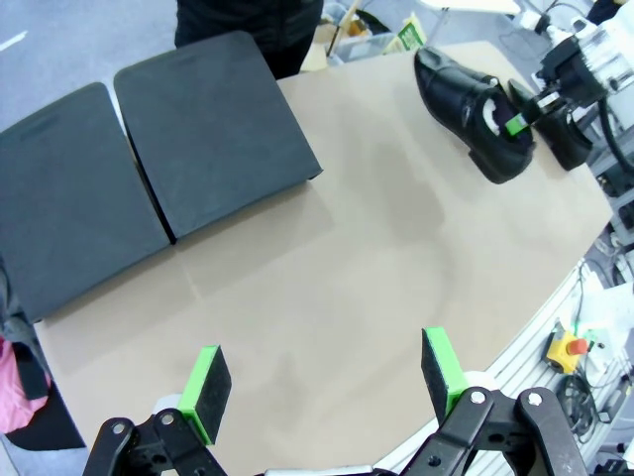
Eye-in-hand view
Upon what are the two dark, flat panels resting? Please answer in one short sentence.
The two dark panels are resting on the light brown tabletop.

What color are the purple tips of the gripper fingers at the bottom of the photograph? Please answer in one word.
Green

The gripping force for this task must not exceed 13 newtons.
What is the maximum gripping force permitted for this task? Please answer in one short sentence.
The maximum permitted gripping force is 13 newtons.

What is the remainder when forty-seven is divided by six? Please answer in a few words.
The remainder is five.

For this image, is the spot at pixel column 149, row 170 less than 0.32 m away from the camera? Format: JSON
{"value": false}

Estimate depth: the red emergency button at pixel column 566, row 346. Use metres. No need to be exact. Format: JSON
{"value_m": 0.65}

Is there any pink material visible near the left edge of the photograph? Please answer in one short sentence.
Yes, some pink material is visible near the left edge.

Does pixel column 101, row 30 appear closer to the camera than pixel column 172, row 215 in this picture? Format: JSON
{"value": false}

